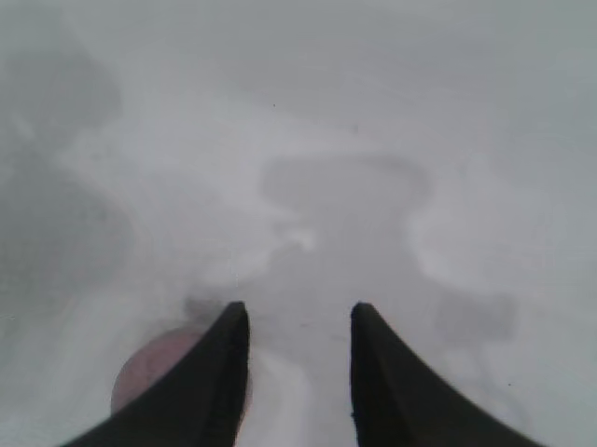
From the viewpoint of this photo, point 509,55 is 23.5 centimetres away.
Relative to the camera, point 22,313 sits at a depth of 25.5 centimetres.
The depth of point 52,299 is 25.4 centimetres.
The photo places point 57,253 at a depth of 25.5 centimetres.
